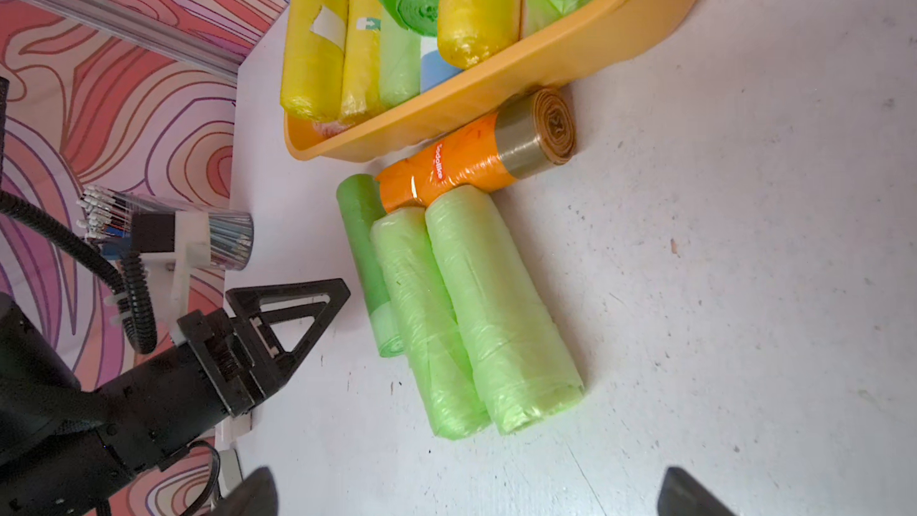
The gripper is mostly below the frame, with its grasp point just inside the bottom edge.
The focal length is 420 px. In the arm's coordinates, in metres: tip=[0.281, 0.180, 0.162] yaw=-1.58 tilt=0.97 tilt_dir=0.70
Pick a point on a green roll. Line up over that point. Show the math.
Green roll: pixel (526, 376)
Spot straight below the gripper: (685, 418)
Gap right in the image ≈ -0.061 m
Gap up in the image ≈ 0.017 m
Image right, in the arm's axes = (cos(yaw), sin(yaw)) = (cos(-1.58), sin(-1.58)) = (-0.009, -1.000)
Image up, in the arm's axes = (-sin(yaw), cos(yaw)) = (1.000, -0.009)
Move = gap right · image right + gap up · image up = -0.061 · (-0.009, -1.000) + 0.017 · (1.000, -0.009) = (0.018, 0.061) m
Target = tip + move = (0.281, 0.180) + (0.018, 0.061) = (0.299, 0.241) m
Distance to move = √(0.018² + 0.061²) = 0.064 m
Lined up before the move (within 0.02 m)? 0.064 ≥ 0.02, so no
